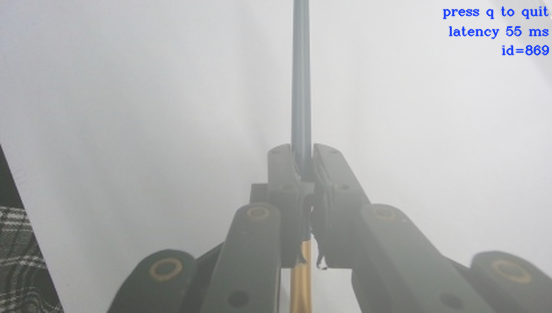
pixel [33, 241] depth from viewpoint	19.0 cm
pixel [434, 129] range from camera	15.3 cm
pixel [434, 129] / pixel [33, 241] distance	26.2 cm
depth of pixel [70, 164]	15.3 cm
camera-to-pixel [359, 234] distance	7.0 cm
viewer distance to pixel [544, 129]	15.2 cm
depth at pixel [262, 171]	15.0 cm
